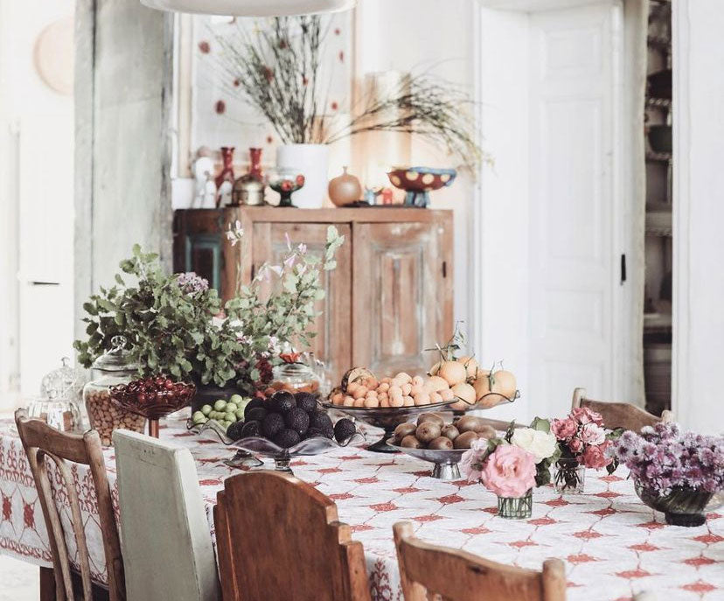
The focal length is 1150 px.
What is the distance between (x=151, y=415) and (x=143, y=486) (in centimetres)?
60

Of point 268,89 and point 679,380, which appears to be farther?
point 268,89

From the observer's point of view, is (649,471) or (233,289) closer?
(649,471)

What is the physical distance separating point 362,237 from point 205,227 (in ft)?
2.43

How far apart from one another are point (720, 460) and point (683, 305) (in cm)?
268

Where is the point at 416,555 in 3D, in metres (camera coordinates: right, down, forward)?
(0.08, 0.37, 1.68)

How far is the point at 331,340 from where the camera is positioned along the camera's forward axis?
540 centimetres

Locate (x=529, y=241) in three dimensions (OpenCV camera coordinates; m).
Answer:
(0.85, -0.30, 5.81)

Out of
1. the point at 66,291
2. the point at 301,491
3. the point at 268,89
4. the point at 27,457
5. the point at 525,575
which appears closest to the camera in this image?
the point at 525,575

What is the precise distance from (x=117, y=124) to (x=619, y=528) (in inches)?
147

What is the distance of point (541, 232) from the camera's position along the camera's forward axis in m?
5.74

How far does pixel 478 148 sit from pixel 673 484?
3.67 meters

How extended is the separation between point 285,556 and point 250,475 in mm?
156

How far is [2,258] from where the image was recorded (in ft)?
24.2

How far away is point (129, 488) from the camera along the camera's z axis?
2.39 meters

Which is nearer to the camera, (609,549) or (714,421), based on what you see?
(609,549)

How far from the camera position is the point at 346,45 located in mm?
6145

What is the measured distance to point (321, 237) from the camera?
17.5 feet

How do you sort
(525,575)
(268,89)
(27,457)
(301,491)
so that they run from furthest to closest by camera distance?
(268,89), (27,457), (301,491), (525,575)

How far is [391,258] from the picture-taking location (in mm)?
5496

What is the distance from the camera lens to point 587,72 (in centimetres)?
550

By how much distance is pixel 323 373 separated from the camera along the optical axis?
5.08 metres

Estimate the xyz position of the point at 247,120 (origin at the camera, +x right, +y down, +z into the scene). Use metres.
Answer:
(-0.59, -0.93, 5.91)
